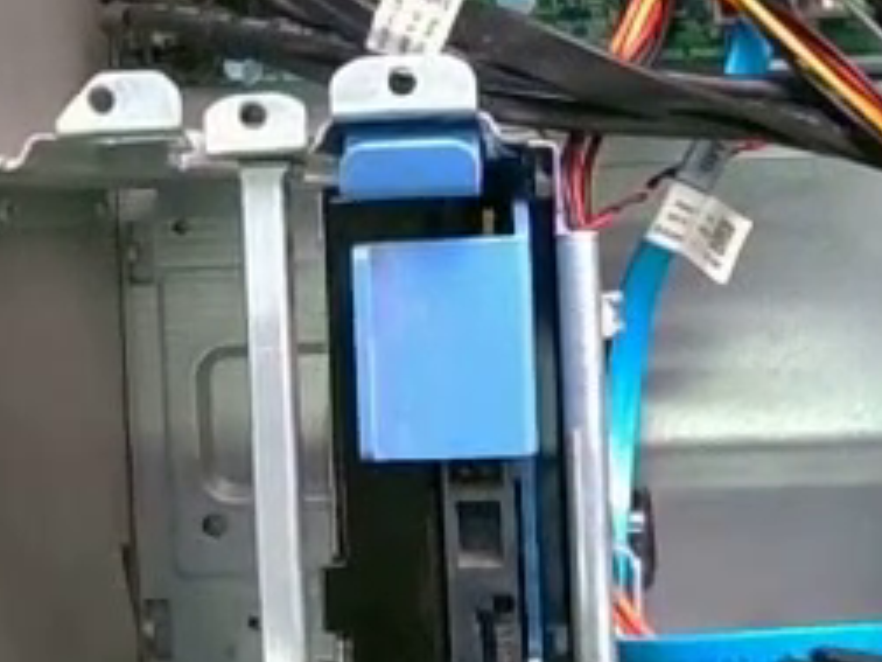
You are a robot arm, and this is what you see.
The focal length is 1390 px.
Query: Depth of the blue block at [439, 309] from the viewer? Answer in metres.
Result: 0.164 m.
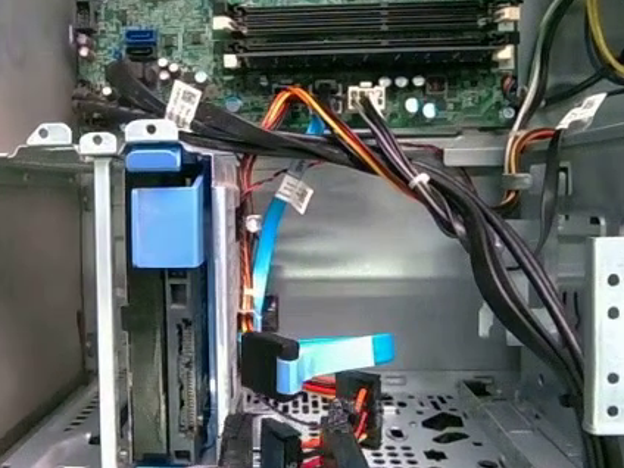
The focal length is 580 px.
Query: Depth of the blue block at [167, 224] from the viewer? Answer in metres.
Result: 0.189 m.
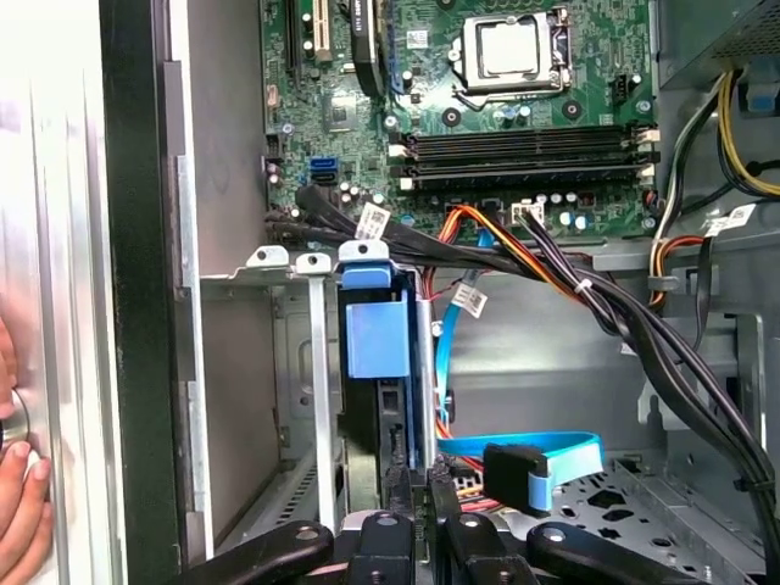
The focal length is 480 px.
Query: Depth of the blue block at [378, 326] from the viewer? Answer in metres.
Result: 0.169 m.
